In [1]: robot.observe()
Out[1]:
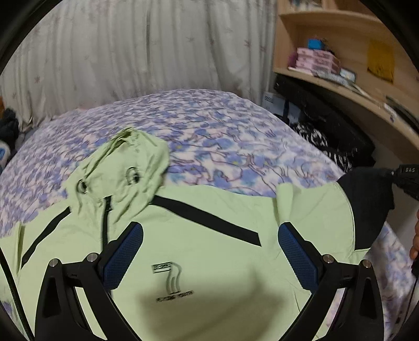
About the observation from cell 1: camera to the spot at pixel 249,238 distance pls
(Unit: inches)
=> 9.3 inches.
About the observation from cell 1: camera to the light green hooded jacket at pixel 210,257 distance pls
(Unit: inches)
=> 8.4 inches.
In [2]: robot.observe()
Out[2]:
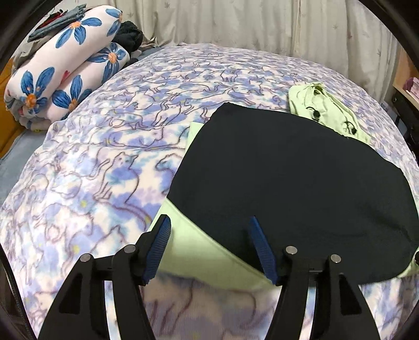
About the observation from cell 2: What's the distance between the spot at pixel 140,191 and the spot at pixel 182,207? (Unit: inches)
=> 3.0 inches.
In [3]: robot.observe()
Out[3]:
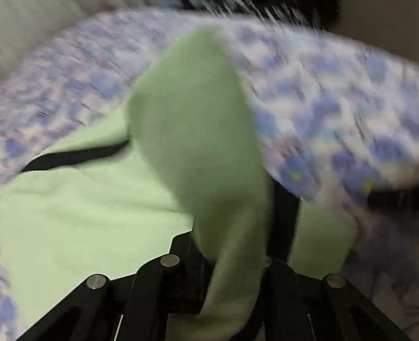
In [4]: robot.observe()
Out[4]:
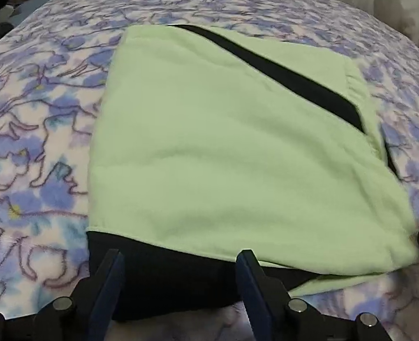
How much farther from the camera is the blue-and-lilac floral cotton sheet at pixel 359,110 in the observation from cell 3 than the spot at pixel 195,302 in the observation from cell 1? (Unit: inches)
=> 4.3 inches.
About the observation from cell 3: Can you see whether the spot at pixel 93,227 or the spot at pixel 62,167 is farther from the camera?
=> The spot at pixel 62,167.
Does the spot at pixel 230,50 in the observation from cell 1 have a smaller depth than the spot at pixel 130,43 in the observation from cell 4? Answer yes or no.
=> No.
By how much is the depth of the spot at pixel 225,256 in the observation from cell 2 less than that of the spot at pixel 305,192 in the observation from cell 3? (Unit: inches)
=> 3.2 inches.
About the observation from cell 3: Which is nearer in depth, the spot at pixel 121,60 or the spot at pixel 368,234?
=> The spot at pixel 368,234.
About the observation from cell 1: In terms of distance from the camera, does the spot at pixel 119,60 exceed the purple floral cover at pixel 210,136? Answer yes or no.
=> Yes.
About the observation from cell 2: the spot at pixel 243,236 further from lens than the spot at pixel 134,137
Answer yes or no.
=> No.
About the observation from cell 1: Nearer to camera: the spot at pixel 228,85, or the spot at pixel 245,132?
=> The spot at pixel 245,132.
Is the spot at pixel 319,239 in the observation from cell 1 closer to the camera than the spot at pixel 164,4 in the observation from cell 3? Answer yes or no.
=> Yes.
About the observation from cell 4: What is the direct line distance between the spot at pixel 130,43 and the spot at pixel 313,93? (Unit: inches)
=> 8.0 inches.
